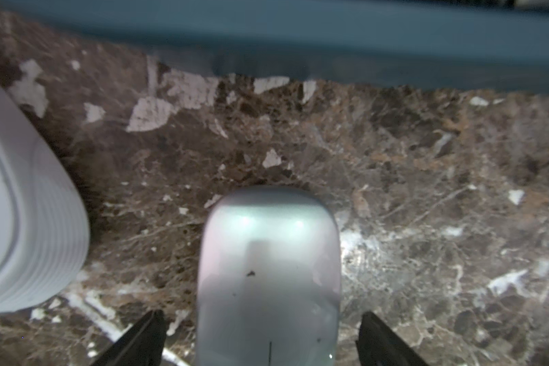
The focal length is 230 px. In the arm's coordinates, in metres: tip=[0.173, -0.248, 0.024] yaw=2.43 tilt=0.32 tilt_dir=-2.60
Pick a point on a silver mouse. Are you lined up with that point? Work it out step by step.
Silver mouse: at (268, 297)
Spot straight below the gripper: (259, 323)
Offset right in the image ≈ 0.002 m
Offset up in the image ≈ 0.018 m
Image right, in the arm's axes = (cos(yaw), sin(yaw)) = (cos(2.43), sin(2.43)) = (-0.757, 0.653)
Image up, in the arm's axes = (-sin(yaw), cos(yaw)) = (-0.653, -0.757)
Move = offset right * image right + offset up * image up = 0.002 * (-0.757, 0.653) + 0.018 * (-0.653, -0.757) = (-0.013, -0.012) m
Goal = tip + move = (0.173, -0.248) + (-0.013, -0.012) = (0.160, -0.260) m
Length of the move = sqrt((-0.013)^2 + (-0.012)^2) = 0.018 m
Lined up (within 0.02 m)? 0.018 < 0.02, so yes
